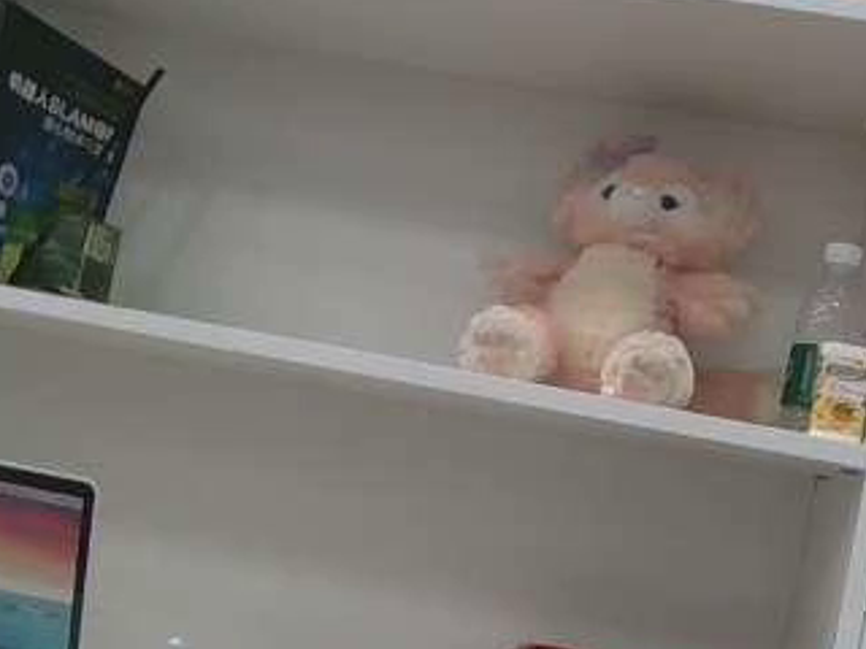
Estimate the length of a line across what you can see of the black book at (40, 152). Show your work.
True span ≈ 22.1 cm
Endpoints: (18, 262), (65, 35)
Apparent span = sqrt((65 - 18)^2 + (262 - 35)^2) = 232 px
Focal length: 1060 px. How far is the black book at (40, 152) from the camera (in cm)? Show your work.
Distance from the camera = focal length * true span / apparent span = 1060 * 22.1 / 232 = 101.0 cm
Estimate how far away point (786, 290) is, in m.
1.055
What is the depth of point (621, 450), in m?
1.059
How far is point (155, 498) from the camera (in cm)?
108.8
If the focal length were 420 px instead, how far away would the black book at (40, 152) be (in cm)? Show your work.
Distance from the camera = focal length * true span / apparent span = 420 * 22.1 / 232 = 40.0 cm
